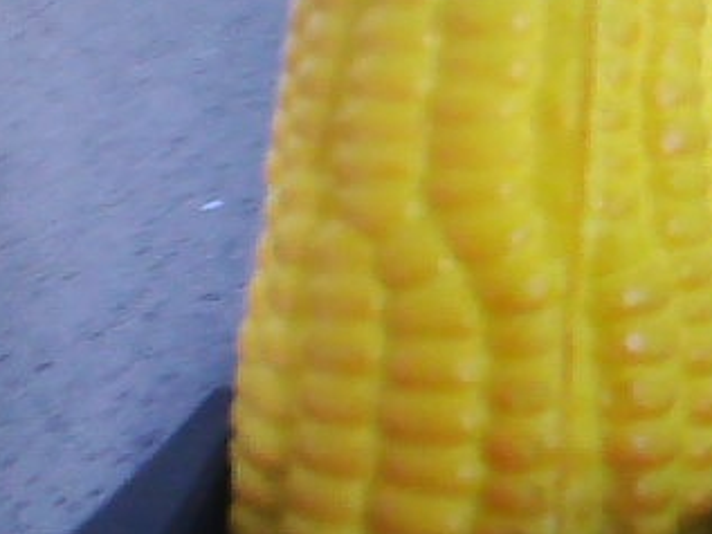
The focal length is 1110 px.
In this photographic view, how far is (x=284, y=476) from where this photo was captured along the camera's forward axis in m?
0.092

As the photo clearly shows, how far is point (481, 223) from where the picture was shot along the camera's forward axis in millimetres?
84

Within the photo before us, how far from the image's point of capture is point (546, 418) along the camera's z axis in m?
0.085

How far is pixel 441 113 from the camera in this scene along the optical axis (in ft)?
0.280

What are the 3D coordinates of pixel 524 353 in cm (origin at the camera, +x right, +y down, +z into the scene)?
(1.3, 0.7, 8.5)

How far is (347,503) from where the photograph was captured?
0.089m

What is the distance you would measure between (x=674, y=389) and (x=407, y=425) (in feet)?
0.073

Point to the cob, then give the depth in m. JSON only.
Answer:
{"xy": [495, 265], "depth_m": 0.084}

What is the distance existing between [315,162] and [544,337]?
0.023 metres

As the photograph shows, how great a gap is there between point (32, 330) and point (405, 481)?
27.6 cm

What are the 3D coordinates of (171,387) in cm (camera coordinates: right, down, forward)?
(-5.2, 3.3, 32.4)

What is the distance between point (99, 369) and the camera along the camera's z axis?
33.3cm

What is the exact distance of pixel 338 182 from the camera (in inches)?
3.51

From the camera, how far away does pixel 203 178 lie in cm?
33.4

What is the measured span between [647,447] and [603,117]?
27mm
